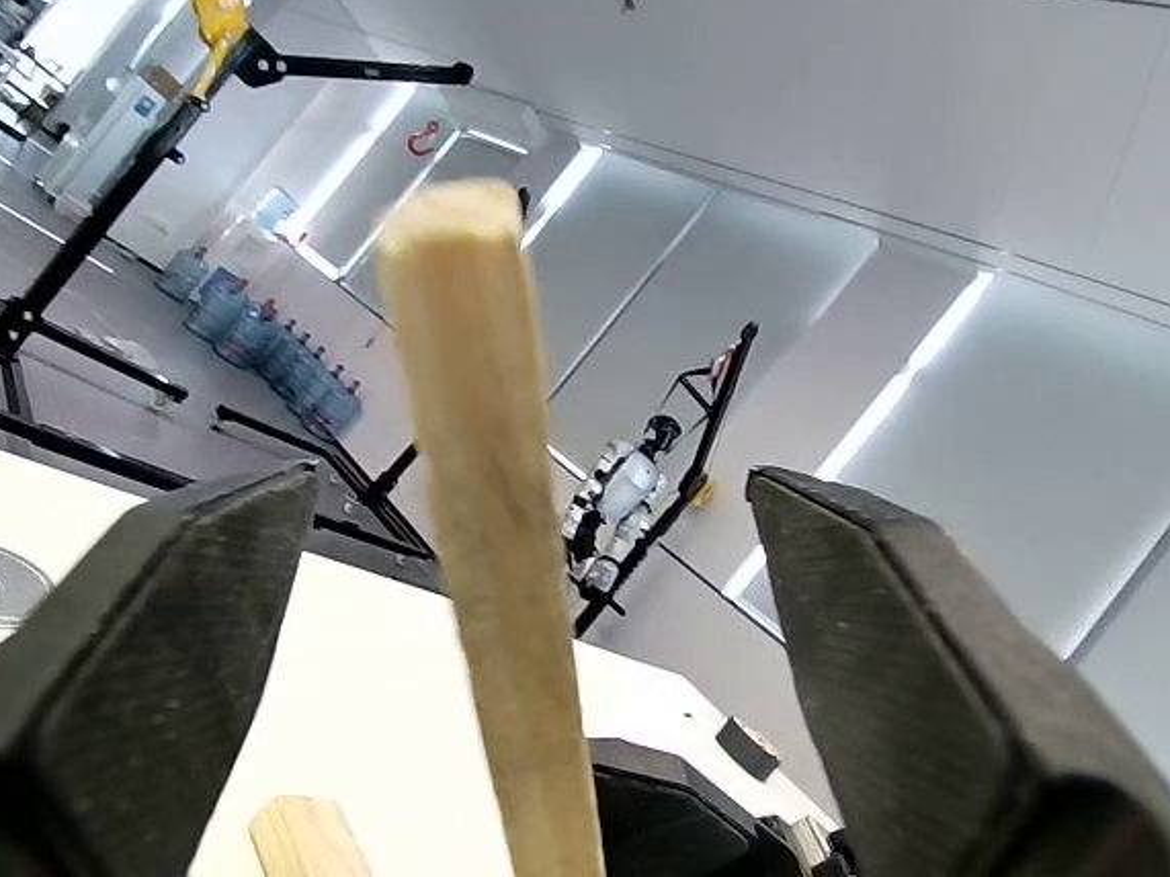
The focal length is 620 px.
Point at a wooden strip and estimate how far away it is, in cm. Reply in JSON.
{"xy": [455, 277], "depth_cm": 6.1}
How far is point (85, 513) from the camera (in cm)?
38.3
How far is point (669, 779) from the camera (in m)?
0.173
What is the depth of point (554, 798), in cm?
7.9
